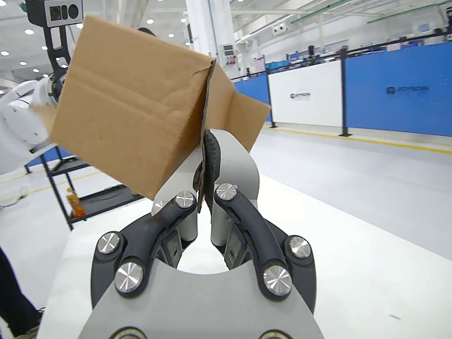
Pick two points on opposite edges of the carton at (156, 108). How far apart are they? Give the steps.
True size: about 8.5 cm
Edge pixels: (122, 182), (185, 48)
Apparent size = sqrt((185 - 122)^2 + (182 - 48)^2) = 148 px
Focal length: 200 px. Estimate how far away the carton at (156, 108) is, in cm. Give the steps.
Depth = focal length * true size / apparent size = 200 * 8.5 / 148 = 11.5 cm
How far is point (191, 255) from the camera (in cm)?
39.8
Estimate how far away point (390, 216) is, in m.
1.225
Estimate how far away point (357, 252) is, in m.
0.324
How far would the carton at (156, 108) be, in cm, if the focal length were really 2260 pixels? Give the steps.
Depth = focal length * true size / apparent size = 2260 * 8.5 / 148 = 129.8 cm
